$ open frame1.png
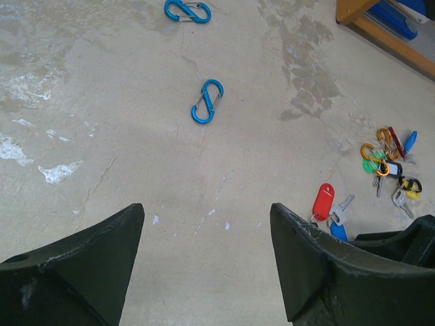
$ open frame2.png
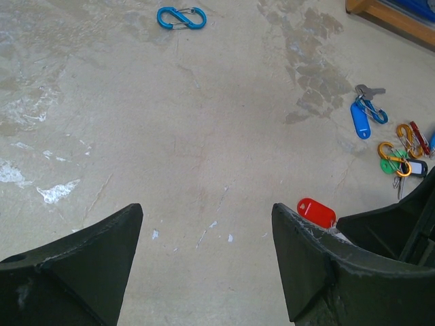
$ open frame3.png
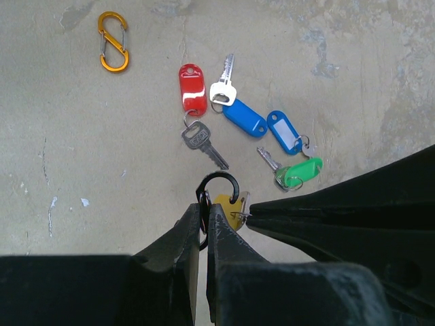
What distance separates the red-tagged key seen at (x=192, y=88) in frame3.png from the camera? Roughly 9.3 in from the viewpoint.
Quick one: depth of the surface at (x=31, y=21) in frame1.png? I'd estimate 8.5 in.
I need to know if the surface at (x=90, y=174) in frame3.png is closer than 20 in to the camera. yes
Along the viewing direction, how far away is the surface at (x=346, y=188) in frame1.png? It's about 13.4 in away.
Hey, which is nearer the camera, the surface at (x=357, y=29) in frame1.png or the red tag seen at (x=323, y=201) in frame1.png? The red tag seen at (x=323, y=201) in frame1.png is in front.
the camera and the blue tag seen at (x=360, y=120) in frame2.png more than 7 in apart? yes
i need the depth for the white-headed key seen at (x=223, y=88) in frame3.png Looks like 9.7 in.
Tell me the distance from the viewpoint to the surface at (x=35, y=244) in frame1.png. The camera is 7.7 in from the surface at (x=35, y=244) in frame1.png.
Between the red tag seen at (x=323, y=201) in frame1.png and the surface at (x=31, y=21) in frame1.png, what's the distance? Estimated: 13.3 in.
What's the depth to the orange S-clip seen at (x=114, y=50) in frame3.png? Estimated at 8.8 in.
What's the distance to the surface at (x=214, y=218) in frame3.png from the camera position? Maybe 4.5 in.
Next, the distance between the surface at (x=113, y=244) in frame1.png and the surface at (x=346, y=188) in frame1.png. I'd say 12.3 in.
